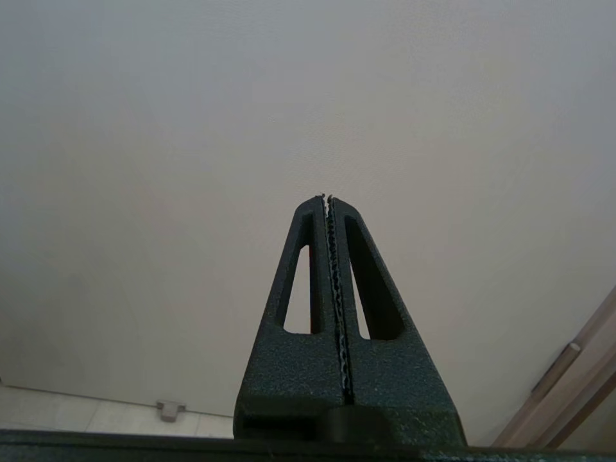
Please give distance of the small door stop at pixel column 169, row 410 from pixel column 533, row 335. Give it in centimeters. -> 61.0
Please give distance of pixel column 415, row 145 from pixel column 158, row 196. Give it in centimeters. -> 29.7
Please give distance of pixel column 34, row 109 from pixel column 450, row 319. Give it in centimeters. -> 58.4
